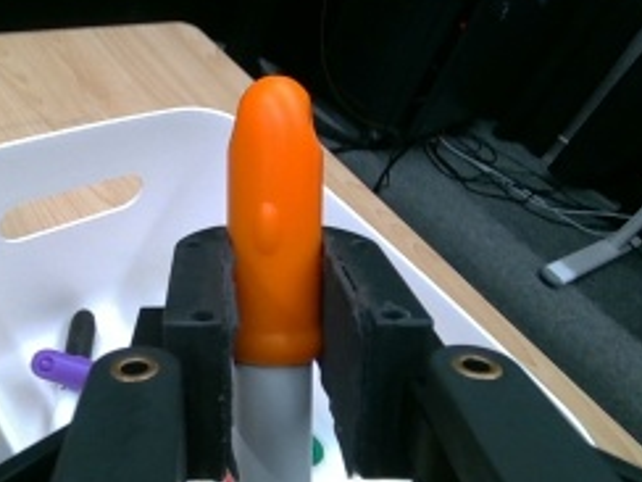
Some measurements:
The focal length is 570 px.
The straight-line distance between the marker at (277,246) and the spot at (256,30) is 160.5 centimetres.
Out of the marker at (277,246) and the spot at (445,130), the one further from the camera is the spot at (445,130).
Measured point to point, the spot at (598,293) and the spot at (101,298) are 176.3 centimetres apart.
